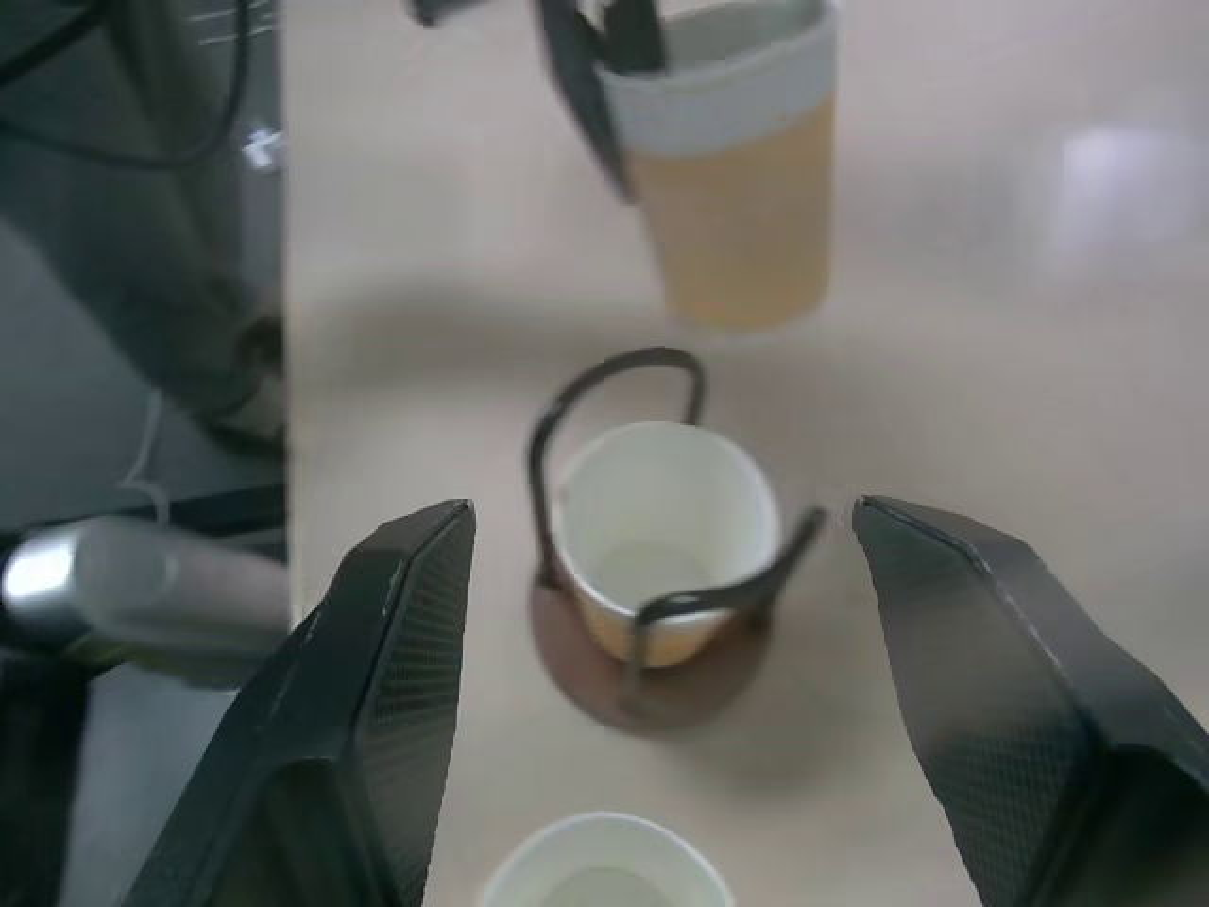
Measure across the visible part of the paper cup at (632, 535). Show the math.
True size: about 7.3 cm
Opposite edges: (567, 579), (749, 457)
Apparent size = sqrt((749 - 567)^2 + (579 - 457)^2) = 219 px
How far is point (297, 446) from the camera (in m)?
0.367
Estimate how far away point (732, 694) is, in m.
0.300
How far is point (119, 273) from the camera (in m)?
0.890
